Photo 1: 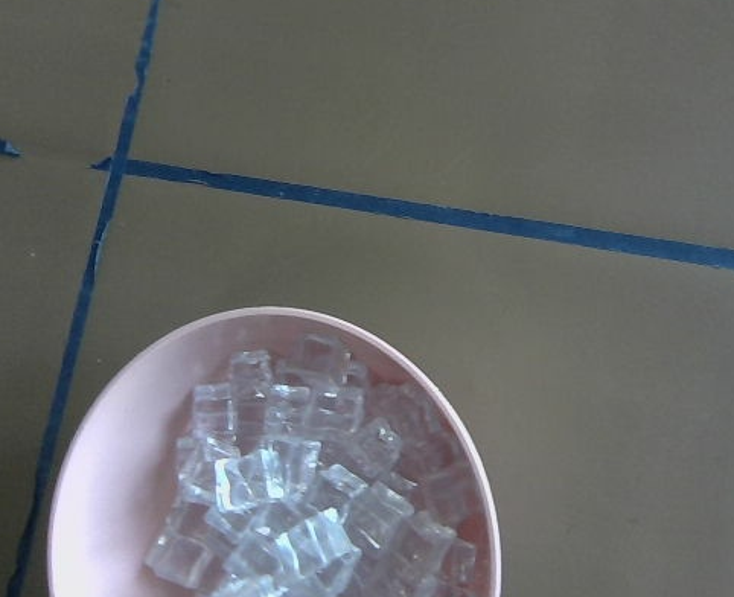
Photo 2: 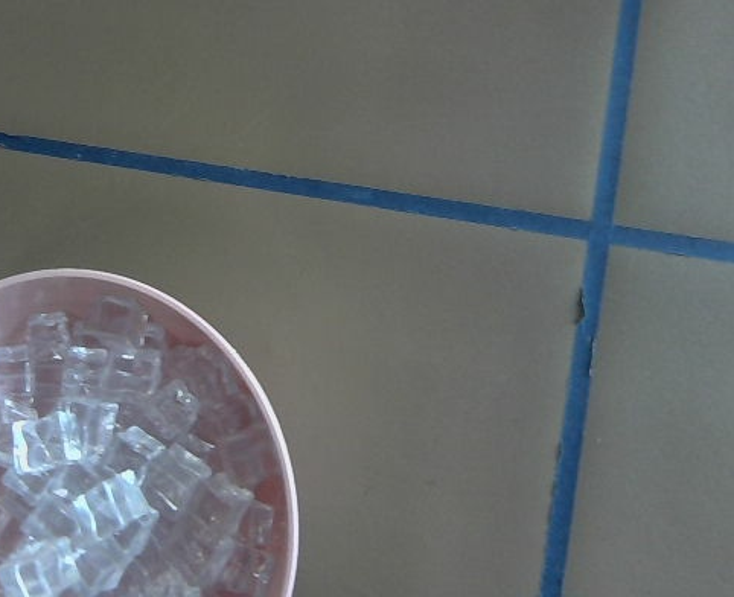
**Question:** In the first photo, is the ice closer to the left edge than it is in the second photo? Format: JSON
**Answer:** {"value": "no"}

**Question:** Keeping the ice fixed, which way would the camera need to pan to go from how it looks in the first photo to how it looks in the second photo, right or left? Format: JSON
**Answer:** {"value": "right"}

